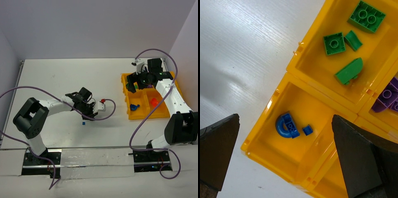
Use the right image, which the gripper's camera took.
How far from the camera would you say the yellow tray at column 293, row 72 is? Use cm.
Somewhere near 23 cm.
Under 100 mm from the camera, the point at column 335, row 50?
No.
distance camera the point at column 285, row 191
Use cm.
Around 34 cm.
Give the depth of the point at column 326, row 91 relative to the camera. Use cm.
Roughly 23 cm.
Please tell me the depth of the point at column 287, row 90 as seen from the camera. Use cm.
I'd say 30 cm.
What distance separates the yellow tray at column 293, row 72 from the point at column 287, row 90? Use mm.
Roughly 82 mm.
